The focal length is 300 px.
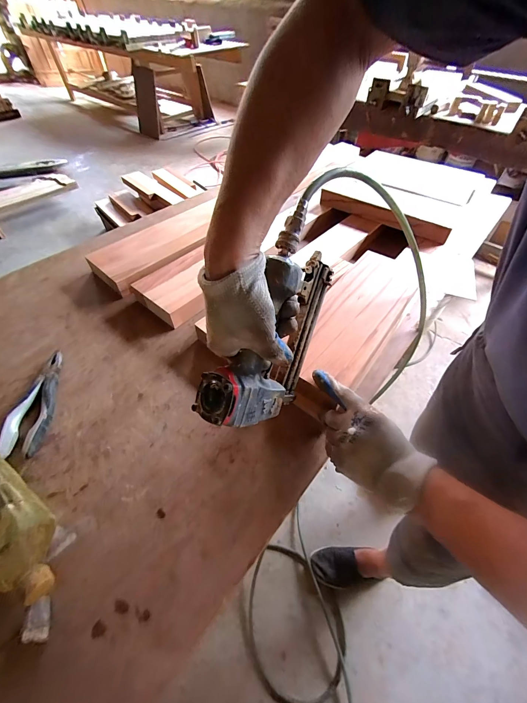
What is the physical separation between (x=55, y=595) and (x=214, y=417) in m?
0.287

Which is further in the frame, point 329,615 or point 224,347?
point 329,615

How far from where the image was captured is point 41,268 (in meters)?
0.714

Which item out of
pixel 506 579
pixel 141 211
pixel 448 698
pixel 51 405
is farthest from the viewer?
pixel 141 211

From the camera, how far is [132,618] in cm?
35.9

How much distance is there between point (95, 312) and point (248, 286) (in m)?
0.492

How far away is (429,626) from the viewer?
0.884 metres

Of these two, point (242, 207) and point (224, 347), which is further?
point (224, 347)

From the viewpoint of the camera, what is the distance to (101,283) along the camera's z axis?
0.712 m

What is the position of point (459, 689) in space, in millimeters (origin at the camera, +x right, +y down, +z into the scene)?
(523, 896, 809)

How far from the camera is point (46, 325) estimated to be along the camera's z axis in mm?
630

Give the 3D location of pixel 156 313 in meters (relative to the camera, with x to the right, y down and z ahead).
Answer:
(-0.228, -0.084, 0.644)

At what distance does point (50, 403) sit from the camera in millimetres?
510

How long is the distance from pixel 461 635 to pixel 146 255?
4.402 ft

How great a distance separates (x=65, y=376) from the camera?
21.88 inches

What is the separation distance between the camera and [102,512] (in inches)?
16.70

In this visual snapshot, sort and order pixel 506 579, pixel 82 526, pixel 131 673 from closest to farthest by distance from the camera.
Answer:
1. pixel 506 579
2. pixel 131 673
3. pixel 82 526

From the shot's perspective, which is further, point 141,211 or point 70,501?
point 141,211

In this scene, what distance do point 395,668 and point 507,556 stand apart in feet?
3.069

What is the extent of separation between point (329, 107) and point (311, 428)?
41.5 centimetres

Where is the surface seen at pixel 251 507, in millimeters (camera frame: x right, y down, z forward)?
(-15, 212, 418)

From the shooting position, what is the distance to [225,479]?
442 millimetres

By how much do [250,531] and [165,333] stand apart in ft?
1.297
